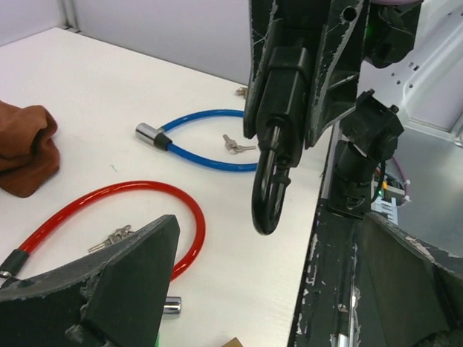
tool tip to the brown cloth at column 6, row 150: 0.418 m
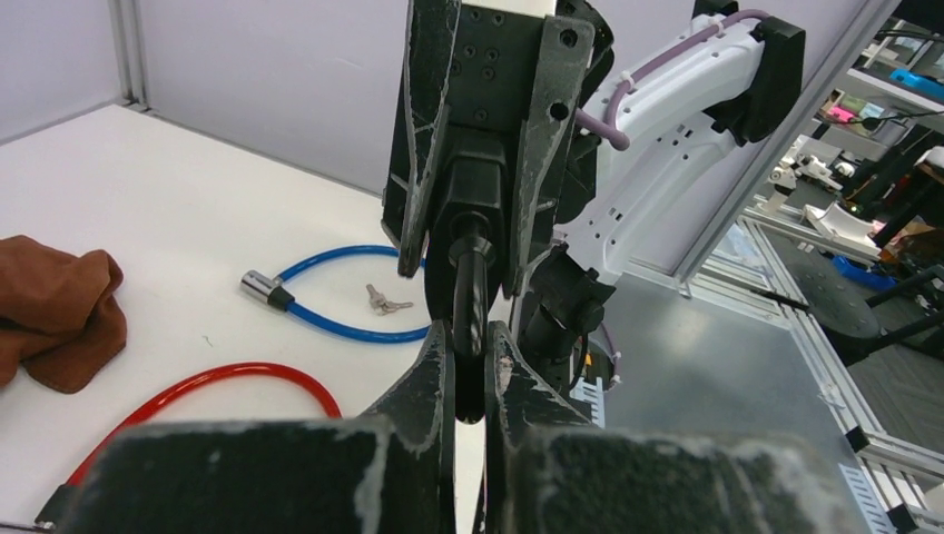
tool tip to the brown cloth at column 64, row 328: 0.441 m
